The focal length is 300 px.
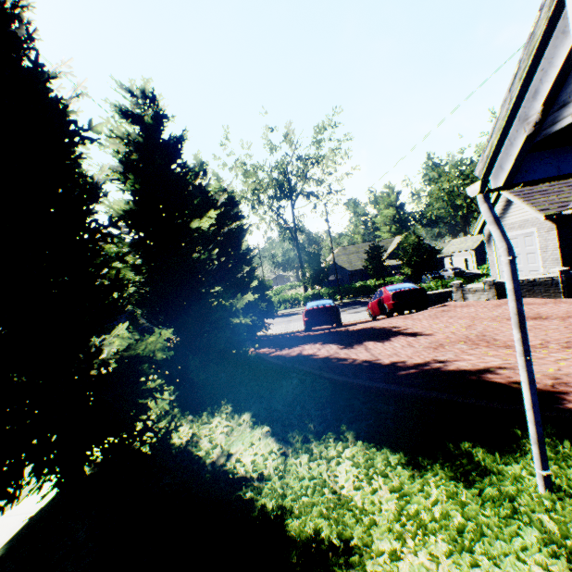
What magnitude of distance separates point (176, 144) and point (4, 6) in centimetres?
609

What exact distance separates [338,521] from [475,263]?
5337 cm

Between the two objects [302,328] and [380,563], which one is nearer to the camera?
[380,563]

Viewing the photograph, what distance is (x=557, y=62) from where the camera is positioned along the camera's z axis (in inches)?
84.2

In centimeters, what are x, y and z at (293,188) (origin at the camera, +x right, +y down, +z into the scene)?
(95, -1229, 3703)

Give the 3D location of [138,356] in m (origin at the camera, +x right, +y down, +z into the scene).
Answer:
(-2.72, 1.30, 5.45)

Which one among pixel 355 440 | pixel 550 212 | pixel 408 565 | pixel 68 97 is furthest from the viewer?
pixel 550 212

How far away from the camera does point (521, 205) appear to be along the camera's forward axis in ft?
48.5

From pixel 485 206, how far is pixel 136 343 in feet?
19.8

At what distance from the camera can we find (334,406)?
18.8 ft

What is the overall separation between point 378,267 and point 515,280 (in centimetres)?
3225

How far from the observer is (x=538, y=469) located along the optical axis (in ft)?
10.0

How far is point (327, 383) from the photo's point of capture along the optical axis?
6.80 m

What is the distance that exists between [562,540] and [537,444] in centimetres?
75

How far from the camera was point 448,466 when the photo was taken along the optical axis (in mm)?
3688

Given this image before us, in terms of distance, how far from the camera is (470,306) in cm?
1217

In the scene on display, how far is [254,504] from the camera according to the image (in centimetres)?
406

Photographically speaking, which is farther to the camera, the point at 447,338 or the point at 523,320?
the point at 447,338

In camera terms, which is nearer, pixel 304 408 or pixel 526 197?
pixel 304 408

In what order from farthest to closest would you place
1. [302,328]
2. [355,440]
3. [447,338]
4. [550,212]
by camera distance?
[302,328]
[550,212]
[447,338]
[355,440]

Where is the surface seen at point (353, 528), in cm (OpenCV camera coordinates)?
(75, 274, 338)

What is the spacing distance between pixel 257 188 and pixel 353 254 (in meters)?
22.2

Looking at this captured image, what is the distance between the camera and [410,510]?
3.39 meters
